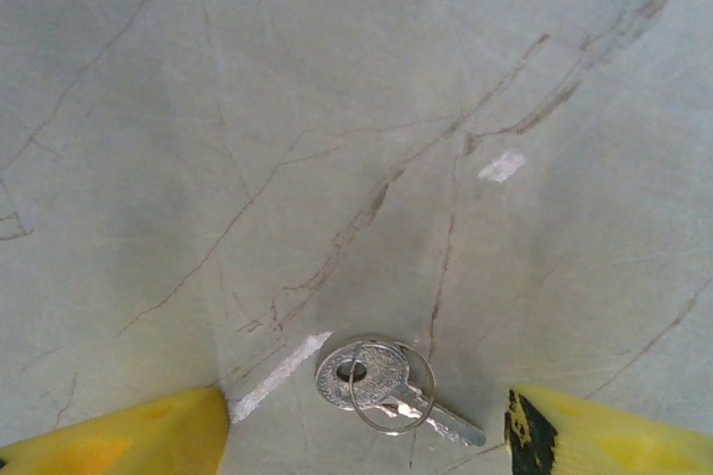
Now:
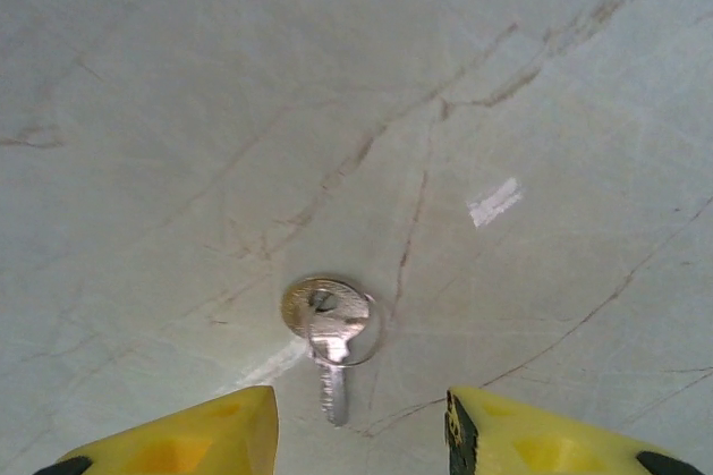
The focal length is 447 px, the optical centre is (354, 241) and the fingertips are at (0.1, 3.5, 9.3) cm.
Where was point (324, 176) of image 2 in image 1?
[335, 233]
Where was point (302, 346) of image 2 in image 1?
[331, 415]
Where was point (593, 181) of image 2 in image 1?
[647, 202]
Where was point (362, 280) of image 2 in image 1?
[389, 339]
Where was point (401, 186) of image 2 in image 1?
[426, 233]
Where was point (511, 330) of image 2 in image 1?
[561, 371]
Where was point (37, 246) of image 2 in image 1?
[18, 345]
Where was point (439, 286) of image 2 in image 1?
[477, 334]
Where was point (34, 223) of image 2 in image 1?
[10, 322]
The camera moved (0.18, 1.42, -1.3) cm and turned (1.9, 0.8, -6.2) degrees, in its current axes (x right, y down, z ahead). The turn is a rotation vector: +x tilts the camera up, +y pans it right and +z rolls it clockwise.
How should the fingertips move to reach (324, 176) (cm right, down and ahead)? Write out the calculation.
Same point in image 1: (335, 233)
Lens distortion: small
With the camera's turn undone = (335, 233) rotated by (-1.9, -0.8, 6.2) degrees = (329, 245)
Parallax in y = 245 - 176 = 69 px
Pixels from centre = 245 - 241 = 4 px
Depth = (focal length * move down - pixels from centre * move ahead) / parallax = (447 * 1.42 - 4 * (-1.3)) / 69 = (634.74 - (-5.2)) / 69 = 639.94 / 69 = 9.3 cm
Right of the camera = (x - centre x) * depth / focal length = (324 - 354) * 9.3 / 447 = -0.6 cm
Down from the camera = (y - centre y) * depth / focal length = (176 - 241) * 9.3 / 447 = -1.4 cm
Offset = (right, down, depth) - fingertips = (-0.6, -1.4, 9.3) - (0.1, 3.5, 9.3) = (-0.7, -4.9, 0.0) cm
Between the fingers? no
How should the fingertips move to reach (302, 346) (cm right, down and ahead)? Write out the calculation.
Same point in image 1: (331, 415)
Lens distortion: small
With the camera's turn undone = (331, 415) rotated by (-1.9, -0.8, 6.2) degrees = (305, 429)
Parallax in y = 429 - 346 = 83 px
Pixels from centre = 429 - 241 = 188 px
Depth = (focal length * move down - pixels from centre * move ahead) / parallax = (447 * 1.42 - 188 * (-1.3)) / 83 = (634.74 - (-244.4)) / 83 = 879.14 / 83 = 10.6 cm
Right of the camera = (x - centre x) * depth / focal length = (302 - 354) * 10.6 / 447 = -1.2 cm
Down from the camera = (y - centre y) * depth / focal length = (346 - 241) * 10.6 / 447 = 2.5 cm
Offset = (right, down, depth) - fingertips = (-1.2, 2.5, 10.6) - (0.1, 3.5, 9.3) = (-1.3, -1.0, 1.3) cm
Between the fingers? no
